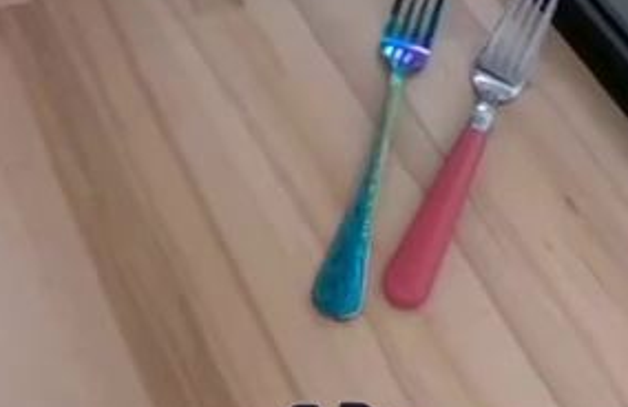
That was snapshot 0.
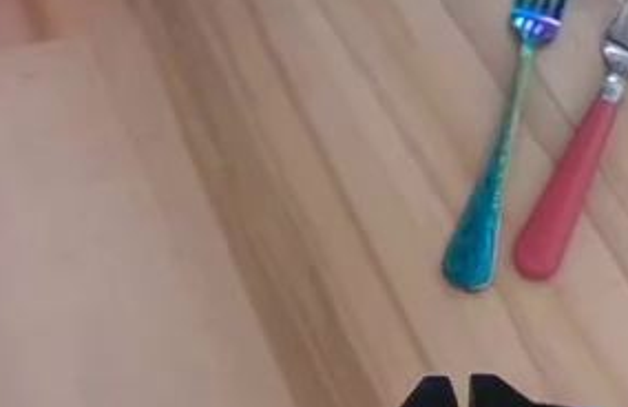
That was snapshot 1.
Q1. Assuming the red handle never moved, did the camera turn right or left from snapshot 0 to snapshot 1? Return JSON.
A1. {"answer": "left"}

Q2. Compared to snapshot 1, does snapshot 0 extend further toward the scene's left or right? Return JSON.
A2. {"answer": "right"}

